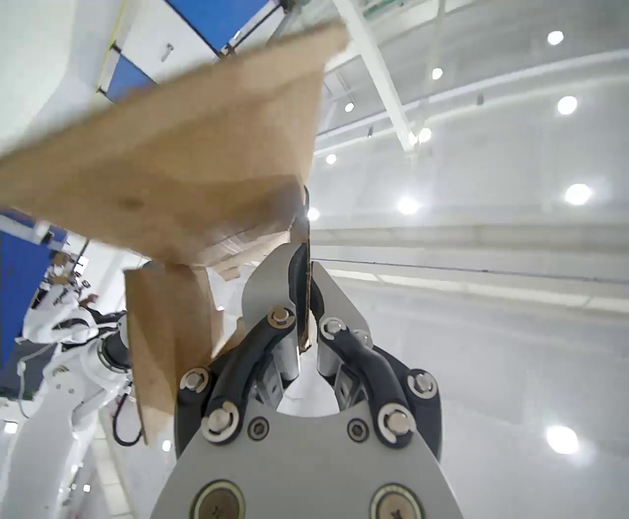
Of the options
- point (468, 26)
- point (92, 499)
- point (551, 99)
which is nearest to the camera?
point (551, 99)

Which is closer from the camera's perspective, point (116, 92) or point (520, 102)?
point (520, 102)

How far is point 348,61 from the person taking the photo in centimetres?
441.3

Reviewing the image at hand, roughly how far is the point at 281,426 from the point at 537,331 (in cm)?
498.6

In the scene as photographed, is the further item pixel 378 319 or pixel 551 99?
pixel 378 319

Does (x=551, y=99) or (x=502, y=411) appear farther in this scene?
(x=502, y=411)

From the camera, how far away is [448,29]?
12.115 feet

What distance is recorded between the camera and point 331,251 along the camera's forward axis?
18.020 ft

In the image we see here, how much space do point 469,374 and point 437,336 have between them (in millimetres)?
765

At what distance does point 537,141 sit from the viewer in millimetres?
3020

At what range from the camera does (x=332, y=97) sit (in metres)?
5.187

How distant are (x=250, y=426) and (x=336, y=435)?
0.075 ft

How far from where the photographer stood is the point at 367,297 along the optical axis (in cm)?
503.6

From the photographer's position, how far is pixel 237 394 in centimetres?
6.6

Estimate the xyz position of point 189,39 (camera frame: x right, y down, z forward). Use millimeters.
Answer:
(-1448, -2803, 2702)

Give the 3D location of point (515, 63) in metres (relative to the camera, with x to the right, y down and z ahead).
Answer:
(3.138, -3.049, 3.139)

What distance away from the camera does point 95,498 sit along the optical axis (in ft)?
15.684

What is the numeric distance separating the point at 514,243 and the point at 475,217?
72.2cm

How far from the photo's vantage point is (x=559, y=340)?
3236 mm

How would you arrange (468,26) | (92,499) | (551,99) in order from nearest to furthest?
(551,99) → (468,26) → (92,499)

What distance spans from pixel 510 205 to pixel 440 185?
3.401ft

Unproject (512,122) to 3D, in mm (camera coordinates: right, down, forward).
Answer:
(3029, -2112, 3204)

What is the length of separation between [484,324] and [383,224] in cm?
239.7
